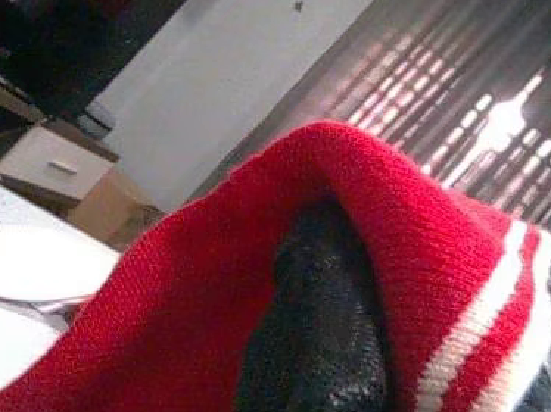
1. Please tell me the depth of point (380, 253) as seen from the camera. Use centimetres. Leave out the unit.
6.5
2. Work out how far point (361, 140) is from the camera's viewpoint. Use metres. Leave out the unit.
0.076
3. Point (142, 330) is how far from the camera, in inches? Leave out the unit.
3.9
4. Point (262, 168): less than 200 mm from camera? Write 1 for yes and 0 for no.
1
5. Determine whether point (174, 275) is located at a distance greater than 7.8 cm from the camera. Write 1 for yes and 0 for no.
1
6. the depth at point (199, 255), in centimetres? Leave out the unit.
9.9
